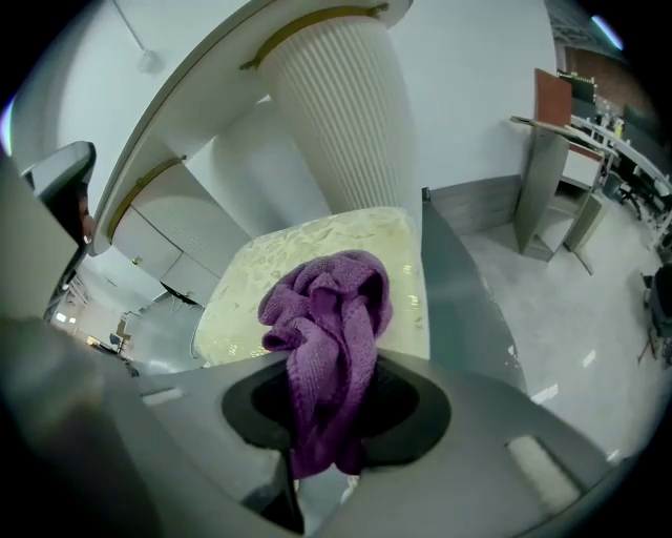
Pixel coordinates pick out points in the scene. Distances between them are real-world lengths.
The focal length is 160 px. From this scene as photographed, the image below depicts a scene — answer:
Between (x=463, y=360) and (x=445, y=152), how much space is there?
86.3 centimetres

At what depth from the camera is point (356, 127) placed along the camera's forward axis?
0.698ft

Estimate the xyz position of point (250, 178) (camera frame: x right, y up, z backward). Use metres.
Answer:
(-0.413, 0.440, -0.645)

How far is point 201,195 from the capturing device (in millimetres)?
421

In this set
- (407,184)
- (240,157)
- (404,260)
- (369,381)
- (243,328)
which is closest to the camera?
(369,381)

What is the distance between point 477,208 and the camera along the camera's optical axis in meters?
0.729

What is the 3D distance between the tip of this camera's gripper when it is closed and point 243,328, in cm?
11.7

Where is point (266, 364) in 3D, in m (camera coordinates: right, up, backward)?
(-0.036, -0.049, -0.070)

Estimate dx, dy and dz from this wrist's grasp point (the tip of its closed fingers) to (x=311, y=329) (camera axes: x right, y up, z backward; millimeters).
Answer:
(-7, 18, 19)

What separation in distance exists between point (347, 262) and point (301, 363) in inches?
2.59

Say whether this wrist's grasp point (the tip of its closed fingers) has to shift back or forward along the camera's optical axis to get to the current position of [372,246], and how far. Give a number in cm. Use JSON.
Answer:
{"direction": "forward", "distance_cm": 5.1}

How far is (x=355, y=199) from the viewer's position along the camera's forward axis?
35.0 centimetres

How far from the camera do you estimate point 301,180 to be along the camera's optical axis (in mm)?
683

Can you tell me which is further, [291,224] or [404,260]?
[291,224]

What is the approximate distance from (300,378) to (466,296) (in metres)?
0.585

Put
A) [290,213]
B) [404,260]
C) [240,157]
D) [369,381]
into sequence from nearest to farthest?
[369,381] → [404,260] → [240,157] → [290,213]

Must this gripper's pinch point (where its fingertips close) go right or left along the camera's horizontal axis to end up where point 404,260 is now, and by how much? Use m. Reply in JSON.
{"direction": "right", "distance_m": 0.071}

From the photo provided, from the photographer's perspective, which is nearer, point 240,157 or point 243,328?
point 243,328

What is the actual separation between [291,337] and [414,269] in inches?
4.59

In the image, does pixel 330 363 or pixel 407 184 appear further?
pixel 407 184

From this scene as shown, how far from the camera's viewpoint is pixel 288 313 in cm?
10.0

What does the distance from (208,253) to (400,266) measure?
1.919 feet

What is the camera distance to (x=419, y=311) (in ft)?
0.369

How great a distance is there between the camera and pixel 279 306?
0.340 feet

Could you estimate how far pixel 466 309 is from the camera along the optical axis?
1.359 feet

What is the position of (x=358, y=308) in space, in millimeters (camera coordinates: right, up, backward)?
(14, -24, -96)

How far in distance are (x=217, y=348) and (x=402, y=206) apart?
1.499 ft
